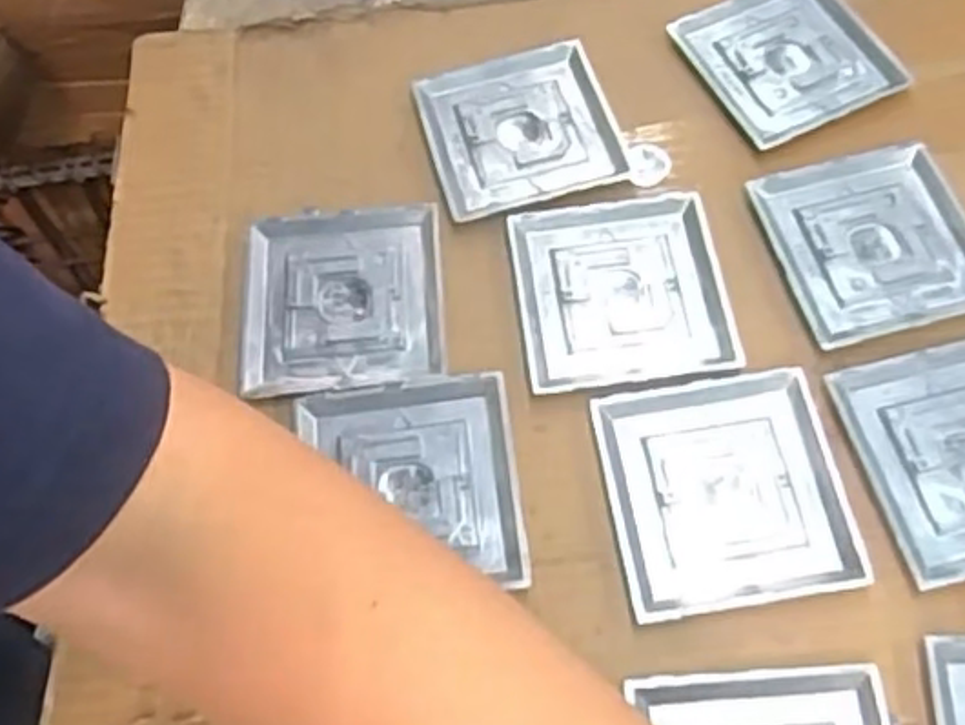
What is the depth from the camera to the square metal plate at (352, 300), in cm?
47.5
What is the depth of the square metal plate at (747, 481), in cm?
41.4
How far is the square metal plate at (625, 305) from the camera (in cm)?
46.3
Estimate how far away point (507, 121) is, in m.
0.51
